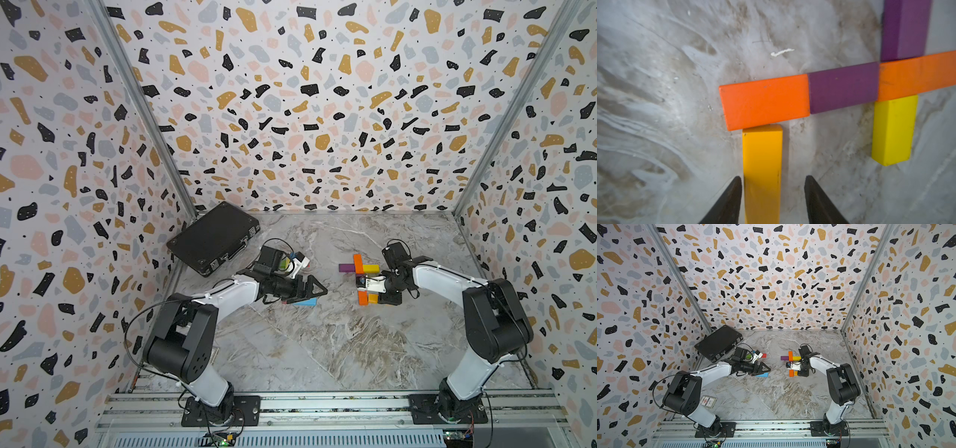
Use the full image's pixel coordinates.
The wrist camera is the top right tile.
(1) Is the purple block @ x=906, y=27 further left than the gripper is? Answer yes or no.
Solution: no
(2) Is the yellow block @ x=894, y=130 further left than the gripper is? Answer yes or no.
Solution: no
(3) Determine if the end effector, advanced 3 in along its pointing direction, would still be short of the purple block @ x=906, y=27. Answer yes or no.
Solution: no
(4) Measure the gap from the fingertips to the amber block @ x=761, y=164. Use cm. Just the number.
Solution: 1.6
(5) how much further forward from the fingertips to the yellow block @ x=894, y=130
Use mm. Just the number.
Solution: 32
